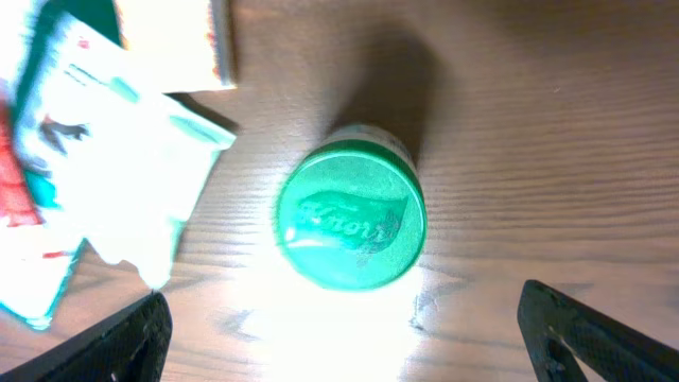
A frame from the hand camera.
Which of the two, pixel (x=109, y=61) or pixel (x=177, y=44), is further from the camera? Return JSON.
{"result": "pixel (x=109, y=61)"}
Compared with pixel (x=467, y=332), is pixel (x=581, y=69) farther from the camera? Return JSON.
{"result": false}
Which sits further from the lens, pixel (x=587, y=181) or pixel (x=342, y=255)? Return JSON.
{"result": "pixel (x=587, y=181)"}
